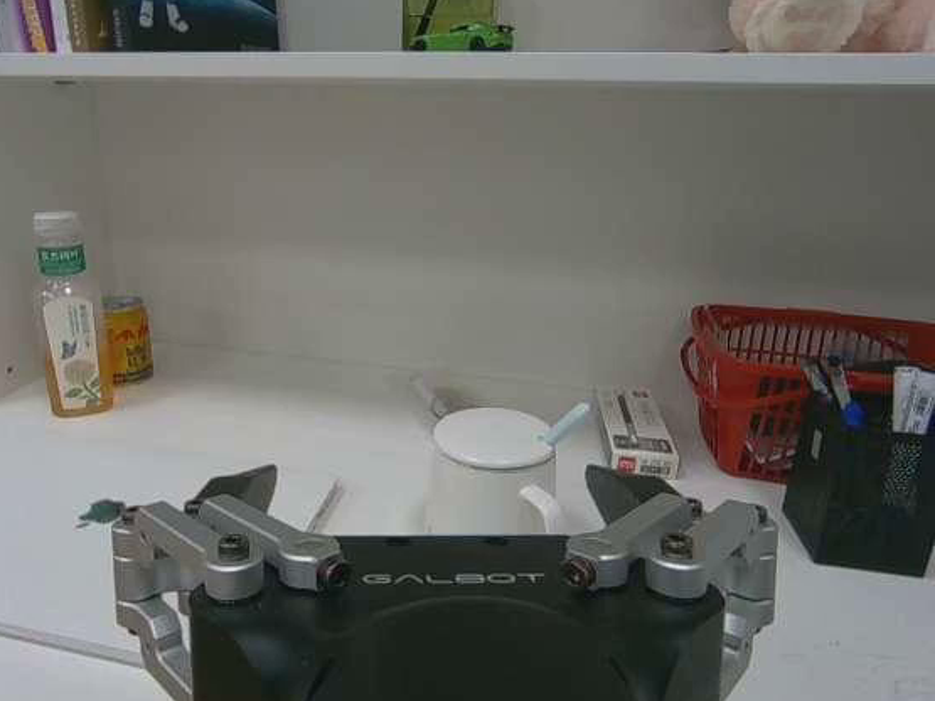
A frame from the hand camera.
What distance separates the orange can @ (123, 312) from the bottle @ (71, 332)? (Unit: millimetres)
~84 mm
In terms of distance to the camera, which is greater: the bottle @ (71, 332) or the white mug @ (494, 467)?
The bottle
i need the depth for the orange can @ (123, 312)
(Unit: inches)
~28.3 in
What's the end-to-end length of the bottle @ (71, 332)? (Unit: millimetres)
~202 mm
